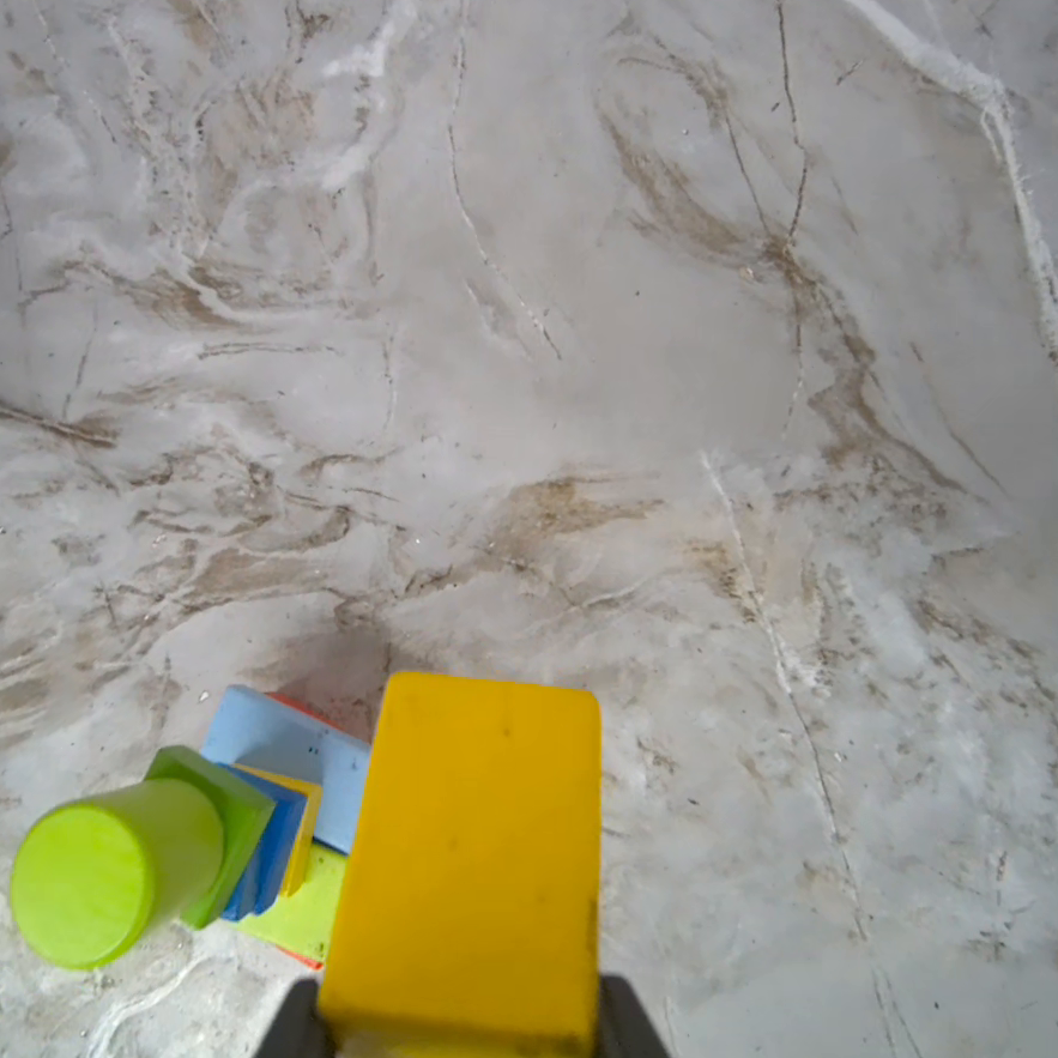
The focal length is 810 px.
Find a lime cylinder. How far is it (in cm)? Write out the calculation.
Pixel: (121, 853)
Endpoints: (69, 804), (153, 921)
Size in the image = sqrt((153 - 69)**2 + (921 - 804)**2) = 144 px
Real size ~ 2.6 cm
Distance = focal length * real size / size in the image = 810 * 2.6 / 144 = 14.6 cm
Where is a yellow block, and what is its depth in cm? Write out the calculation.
Pixel: (457, 998)
Endpoints: (343, 886), (595, 916)
Size in the image = sqrt((595 - 343)**2 + (916 - 886)**2) = 254 px
Real size ~ 2.9 cm
Distance = focal length * real size / size in the image = 810 * 2.9 / 254 = 9.2 cm
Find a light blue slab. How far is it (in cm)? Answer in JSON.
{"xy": [273, 738], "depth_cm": 25.4}
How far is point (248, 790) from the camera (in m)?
0.204
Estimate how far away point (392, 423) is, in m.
0.310
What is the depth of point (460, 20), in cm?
32.8
